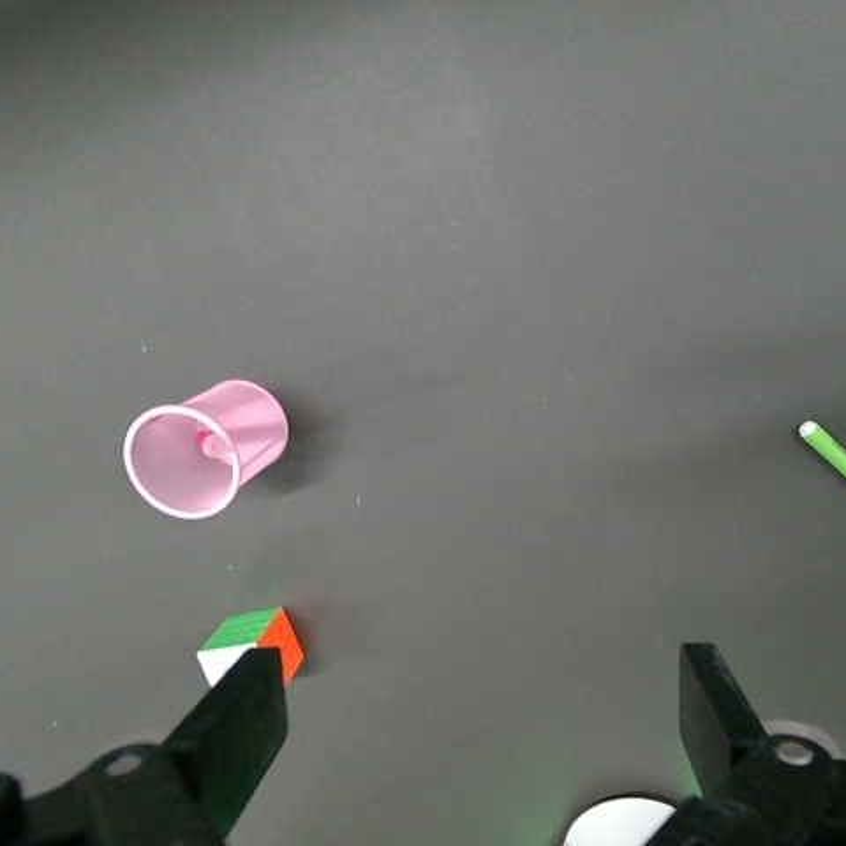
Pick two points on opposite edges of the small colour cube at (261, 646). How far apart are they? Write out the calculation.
Physical span ≈ 8.6 cm
Edge pixels: (203, 646), (300, 646)
Apparent span = 300 − 203 = 97 px
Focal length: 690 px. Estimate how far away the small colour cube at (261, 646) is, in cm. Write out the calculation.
Distance = focal length × physical span / apparent span = 690 × 8.6 / 97 = 61.2 cm
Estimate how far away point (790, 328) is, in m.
0.532
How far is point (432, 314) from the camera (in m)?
0.553
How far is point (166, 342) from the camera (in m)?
0.580
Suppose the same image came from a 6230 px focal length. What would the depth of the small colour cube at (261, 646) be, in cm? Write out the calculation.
Distance = focal length × physical span / apparent span = 6230 × 8.6 / 97 = 552.4 cm
